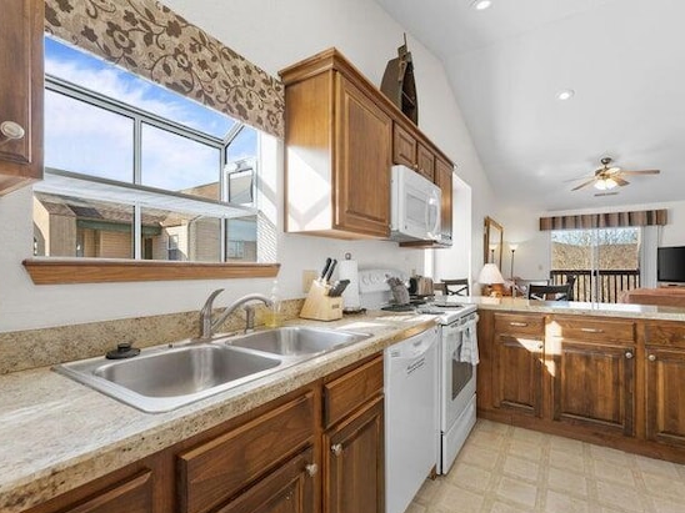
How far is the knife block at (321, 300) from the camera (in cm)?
168.8
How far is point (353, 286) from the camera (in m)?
1.971
